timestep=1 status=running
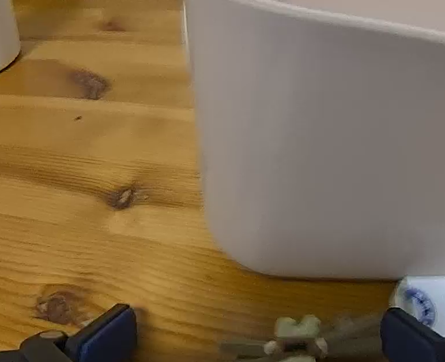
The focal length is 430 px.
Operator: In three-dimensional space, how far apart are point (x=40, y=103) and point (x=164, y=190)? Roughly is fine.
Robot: Straight line: 5 in.
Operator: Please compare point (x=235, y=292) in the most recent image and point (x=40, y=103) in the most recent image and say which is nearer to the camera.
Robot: Looks like point (x=235, y=292) in the most recent image.
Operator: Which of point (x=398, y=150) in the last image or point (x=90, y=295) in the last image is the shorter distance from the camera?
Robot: Point (x=398, y=150) in the last image is nearer.
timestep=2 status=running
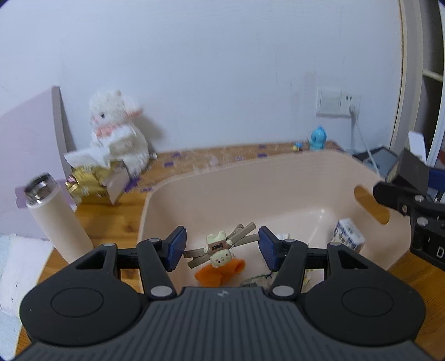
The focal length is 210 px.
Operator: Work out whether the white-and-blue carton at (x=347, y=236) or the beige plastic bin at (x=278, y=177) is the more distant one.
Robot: That's the beige plastic bin.
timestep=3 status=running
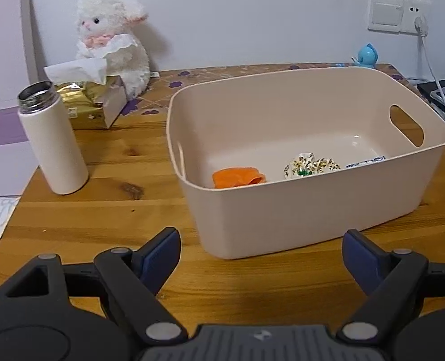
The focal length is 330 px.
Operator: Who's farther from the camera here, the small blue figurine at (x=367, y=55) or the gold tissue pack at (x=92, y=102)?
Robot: The small blue figurine is deeper.
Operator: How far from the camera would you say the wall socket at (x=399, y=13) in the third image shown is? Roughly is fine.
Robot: Looks like 25 in.
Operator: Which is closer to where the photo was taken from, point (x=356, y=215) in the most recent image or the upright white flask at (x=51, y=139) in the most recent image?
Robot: The nearer one is point (x=356, y=215) in the most recent image.
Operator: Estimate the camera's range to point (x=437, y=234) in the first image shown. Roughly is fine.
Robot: Depth: 5 in.
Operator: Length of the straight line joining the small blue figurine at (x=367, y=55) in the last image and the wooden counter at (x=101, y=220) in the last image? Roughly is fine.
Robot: Estimated: 24 in.
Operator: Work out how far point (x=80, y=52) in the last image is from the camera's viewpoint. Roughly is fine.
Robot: I'd estimate 23 in.
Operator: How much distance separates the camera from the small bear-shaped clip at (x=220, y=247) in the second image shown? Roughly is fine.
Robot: I'd estimate 6 in.
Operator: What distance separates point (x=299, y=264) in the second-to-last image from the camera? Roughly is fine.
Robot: The depth is 3 in.
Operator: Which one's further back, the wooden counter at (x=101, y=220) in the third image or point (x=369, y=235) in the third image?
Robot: The wooden counter at (x=101, y=220) in the third image is further away.
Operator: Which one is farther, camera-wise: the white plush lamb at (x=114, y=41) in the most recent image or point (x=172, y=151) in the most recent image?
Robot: That would be the white plush lamb at (x=114, y=41) in the most recent image.
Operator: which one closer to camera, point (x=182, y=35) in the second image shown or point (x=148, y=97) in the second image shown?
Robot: Point (x=182, y=35) in the second image shown, I think.
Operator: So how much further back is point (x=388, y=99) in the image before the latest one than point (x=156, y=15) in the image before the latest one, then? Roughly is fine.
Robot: It's 6 in deeper.
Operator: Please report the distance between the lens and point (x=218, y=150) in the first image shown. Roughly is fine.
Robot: Around 5 in.
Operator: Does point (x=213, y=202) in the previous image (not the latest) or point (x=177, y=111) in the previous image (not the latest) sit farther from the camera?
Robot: Looks like point (x=177, y=111) in the previous image (not the latest).
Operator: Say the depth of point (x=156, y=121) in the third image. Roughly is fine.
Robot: Looks like 23 in.
